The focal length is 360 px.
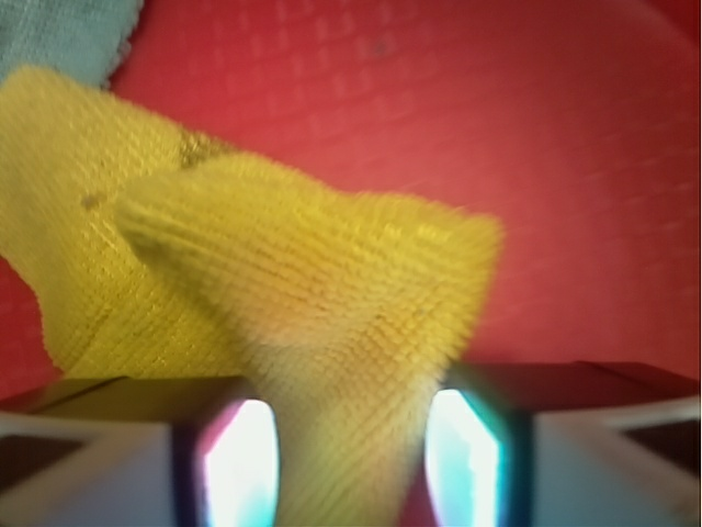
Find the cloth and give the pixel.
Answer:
[318,296]

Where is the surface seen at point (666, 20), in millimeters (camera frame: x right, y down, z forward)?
(94, -70, 85)

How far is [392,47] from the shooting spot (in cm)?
8.6

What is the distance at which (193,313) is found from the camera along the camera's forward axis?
2.68 inches

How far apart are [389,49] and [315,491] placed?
0.330ft

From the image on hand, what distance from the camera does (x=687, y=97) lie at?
8.4 centimetres

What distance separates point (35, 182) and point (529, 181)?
110mm

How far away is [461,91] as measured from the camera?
85mm

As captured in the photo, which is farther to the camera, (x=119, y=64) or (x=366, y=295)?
(x=119, y=64)

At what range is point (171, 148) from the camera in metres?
0.074

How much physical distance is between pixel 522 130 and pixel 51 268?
11.2cm

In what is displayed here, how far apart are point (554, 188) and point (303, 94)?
0.064 meters

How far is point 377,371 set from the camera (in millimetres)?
68

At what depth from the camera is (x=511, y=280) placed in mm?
82

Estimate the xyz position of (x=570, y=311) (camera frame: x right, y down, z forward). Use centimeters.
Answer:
(5.5, 1.0, 8.1)

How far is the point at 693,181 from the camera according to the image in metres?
0.082
